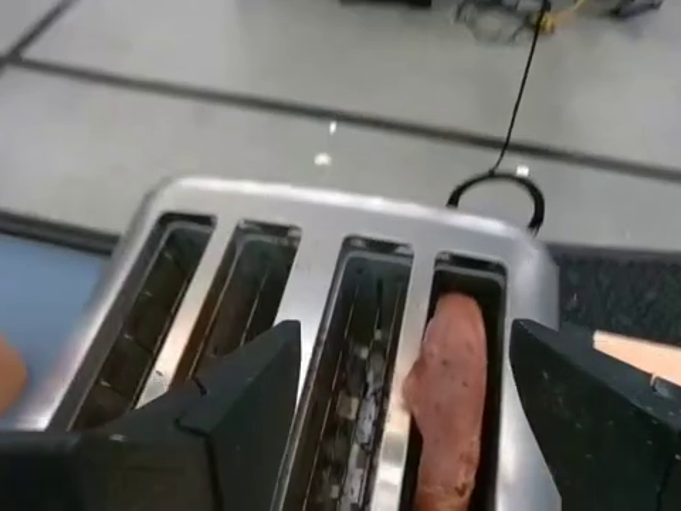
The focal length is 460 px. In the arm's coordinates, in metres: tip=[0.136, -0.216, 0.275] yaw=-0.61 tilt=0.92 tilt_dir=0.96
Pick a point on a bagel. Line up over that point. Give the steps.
Bagel: at (450, 391)
Going straight down, the gripper lands at: (382, 423)
Offset right in the picture ≈ 0.028 m
Offset up in the picture ≈ 0.009 m
Picture right, in the arm's axes = (cos(yaw), sin(yaw)) = (cos(-0.61), sin(-0.61)) = (0.820, -0.573)
Picture up, in the arm's axes = (-sin(yaw), cos(yaw)) = (0.573, 0.820)
Move = offset right × picture right + offset up × picture up = 0.028 × (0.820, -0.573) + 0.009 × (0.573, 0.820) = (0.028, -0.009) m
Target = tip + move = (0.136, -0.216) + (0.028, -0.009) = (0.164, -0.225) m
Distance to move = √(0.028² + (-0.009)²) = 0.029 m
Lined up before the move (within 0.02 m)? 0.029 ≥ 0.02, so no
